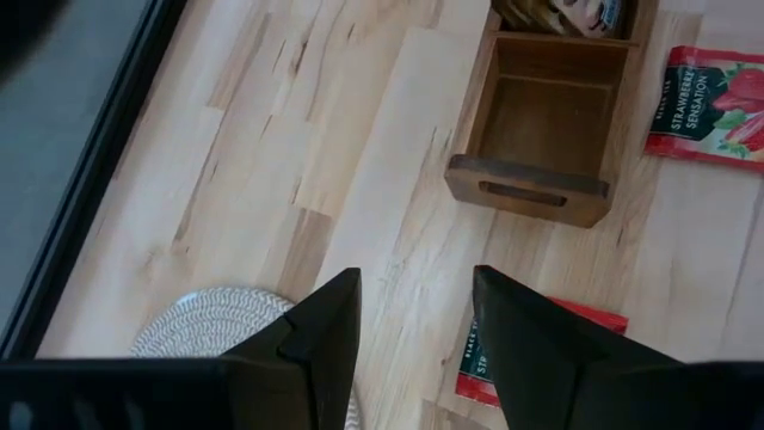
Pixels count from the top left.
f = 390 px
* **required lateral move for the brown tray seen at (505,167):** right
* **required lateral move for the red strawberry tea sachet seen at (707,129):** right
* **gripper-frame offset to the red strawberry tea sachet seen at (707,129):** right by 162 millimeters, then up by 30 millimeters, then forward by 112 millimeters
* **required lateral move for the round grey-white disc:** left
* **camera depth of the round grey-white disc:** 269 millimeters
